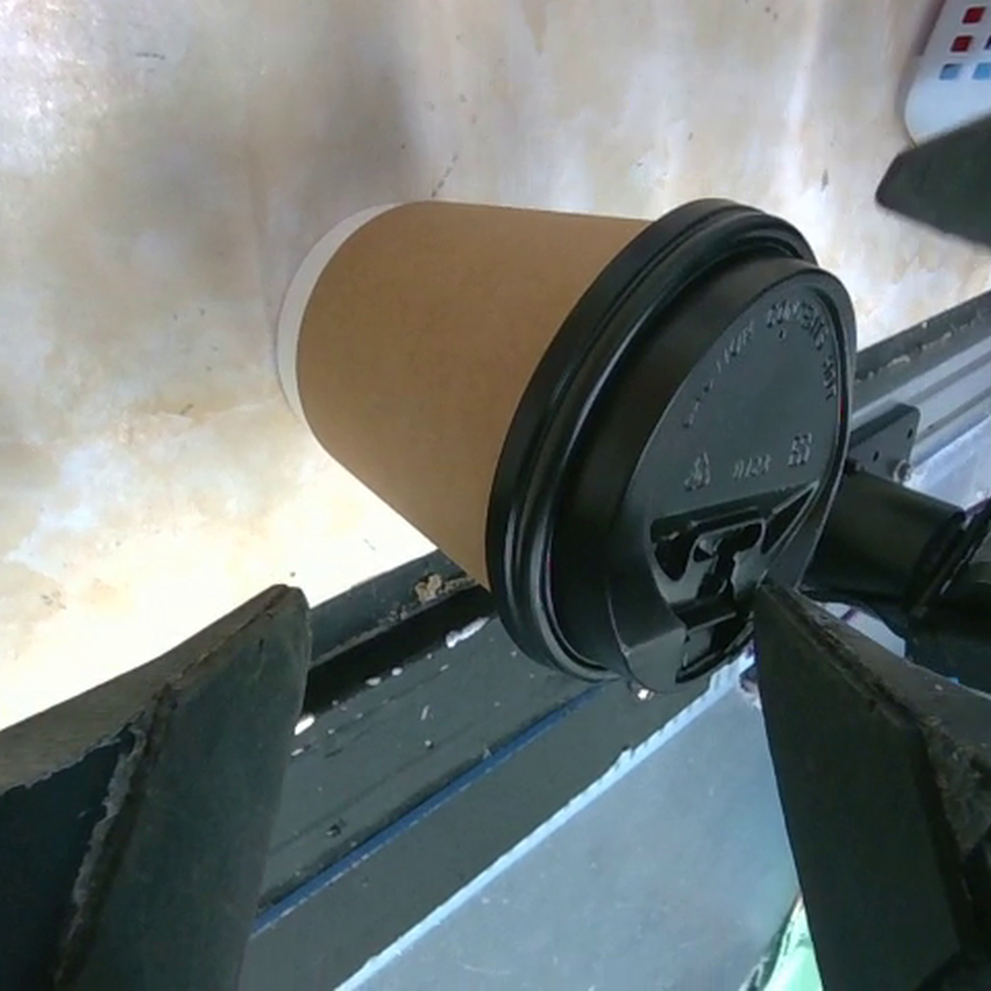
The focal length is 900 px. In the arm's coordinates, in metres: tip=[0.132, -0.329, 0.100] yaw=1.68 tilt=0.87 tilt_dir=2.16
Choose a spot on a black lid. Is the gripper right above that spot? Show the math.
Black lid: at (676, 442)
Where the gripper would land: (528, 611)
Error right in the image ≈ 0.012 m
Error up in the image ≈ 0.033 m
Image right, in the arm's axes = (cos(yaw), sin(yaw)) = (cos(1.68), sin(1.68)) = (-0.109, 0.994)
Image up, in the arm's axes = (-sin(yaw), cos(yaw)) = (-0.994, -0.109)
Move = error right · image right + error up · image up = 0.012 · (-0.109, 0.994) + 0.033 · (-0.994, -0.109) = (-0.034, 0.008) m
New position = tip + move = (0.132, -0.329) + (-0.034, 0.008) = (0.098, -0.321) m
Length of the move = √((-0.034)² + 0.008²) = 0.035 m
Lined up (within 0.02 m)? 0.035 ≥ 0.02, so no
